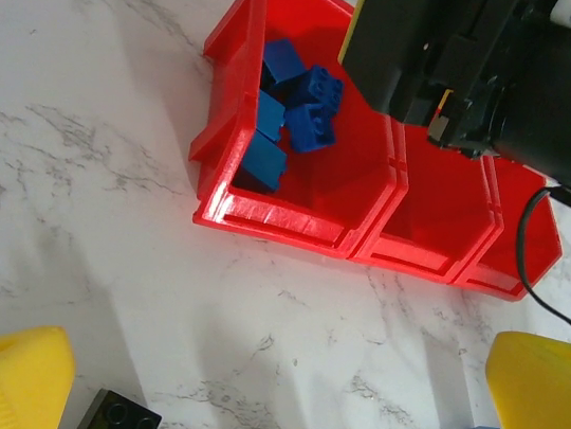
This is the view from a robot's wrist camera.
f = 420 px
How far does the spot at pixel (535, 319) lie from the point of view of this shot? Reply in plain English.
From the lens, the spot at pixel (535, 319) is about 19.8 in away.
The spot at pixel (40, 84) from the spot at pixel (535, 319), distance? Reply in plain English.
In the real scene, the spot at pixel (40, 84) and the spot at pixel (535, 319) are separated by 21.9 in, point to point.
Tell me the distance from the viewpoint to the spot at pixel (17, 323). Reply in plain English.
In camera coordinates, the spot at pixel (17, 323) has a depth of 7.8 in.
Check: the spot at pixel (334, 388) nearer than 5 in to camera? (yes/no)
no
